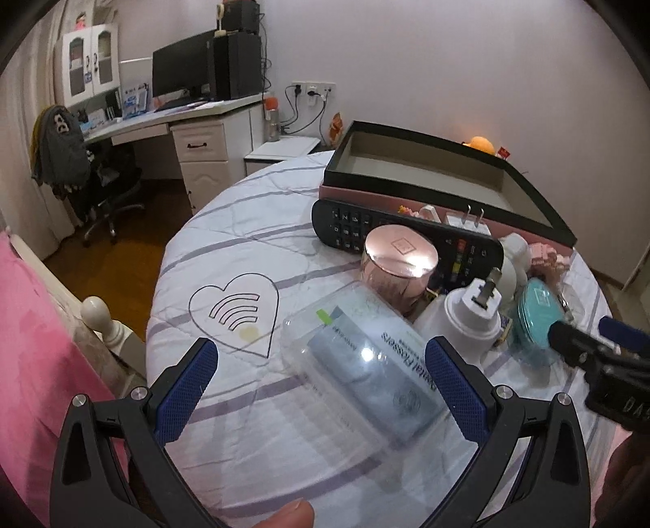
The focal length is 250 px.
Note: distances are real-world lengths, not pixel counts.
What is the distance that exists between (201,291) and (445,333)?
0.161m

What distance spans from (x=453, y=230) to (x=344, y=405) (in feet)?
0.394

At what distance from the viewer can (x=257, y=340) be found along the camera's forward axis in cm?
14.3

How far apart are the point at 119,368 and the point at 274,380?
505mm

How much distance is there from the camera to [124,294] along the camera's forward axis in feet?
3.289

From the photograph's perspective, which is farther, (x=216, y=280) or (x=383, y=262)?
(x=216, y=280)

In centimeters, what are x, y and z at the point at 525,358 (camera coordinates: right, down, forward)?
(15.4, 6.8, 13.0)

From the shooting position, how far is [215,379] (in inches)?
4.84

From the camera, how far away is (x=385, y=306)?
0.131m

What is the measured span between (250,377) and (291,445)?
0.044 metres

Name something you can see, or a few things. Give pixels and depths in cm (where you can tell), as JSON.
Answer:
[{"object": "white plug adapter", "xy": [471, 313], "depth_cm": 10.7}, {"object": "remote control", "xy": [451, 245], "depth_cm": 14.4}, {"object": "rose-gold lidded jar", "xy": [400, 264], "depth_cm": 13.0}, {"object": "clear floss case", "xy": [362, 362]}, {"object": "bed", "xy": [228, 252], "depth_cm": 19.7}]

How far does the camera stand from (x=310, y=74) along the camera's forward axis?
1.071m

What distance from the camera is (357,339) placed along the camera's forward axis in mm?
116

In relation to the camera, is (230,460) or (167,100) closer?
(230,460)

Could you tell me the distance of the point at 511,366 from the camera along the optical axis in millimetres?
128

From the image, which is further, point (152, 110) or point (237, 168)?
point (152, 110)

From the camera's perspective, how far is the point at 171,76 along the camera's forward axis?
99.6 centimetres

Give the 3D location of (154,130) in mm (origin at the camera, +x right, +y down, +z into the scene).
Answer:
(-810, -676, 894)
